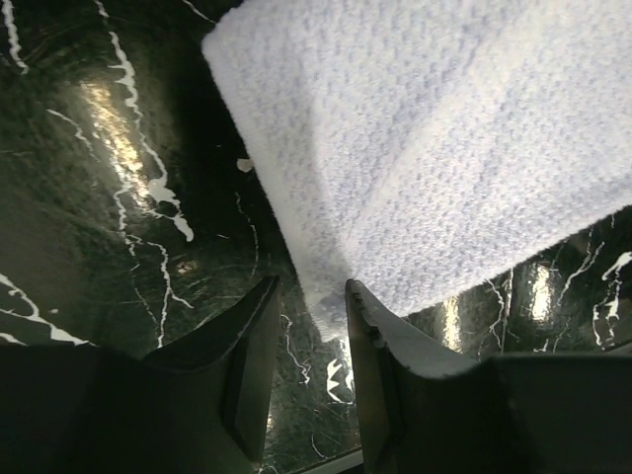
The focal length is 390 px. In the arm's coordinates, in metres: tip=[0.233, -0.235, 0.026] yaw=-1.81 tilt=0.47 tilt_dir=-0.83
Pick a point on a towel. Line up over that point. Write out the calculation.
Towel: pixel (431, 140)
Going straight down, the gripper lands at: (309, 283)
Gap right in the picture ≈ 0.043 m
Gap up in the picture ≈ 0.056 m
Picture right, in the arm's axes = (cos(yaw), sin(yaw)) = (cos(-1.81), sin(-1.81)) = (-0.237, -0.972)
Picture up, in the arm's axes = (-sin(yaw), cos(yaw)) = (0.972, -0.237)
Move = gap right × picture right + gap up × picture up = 0.043 × (-0.237, -0.972) + 0.056 × (0.972, -0.237) = (0.044, -0.055) m
Target = tip + move = (0.233, -0.235) + (0.044, -0.055) = (0.277, -0.290) m
Distance to move = √(0.044² + (-0.055)²) = 0.070 m
Lined up already (within 0.02 m)? 0.070 ≥ 0.02, so no
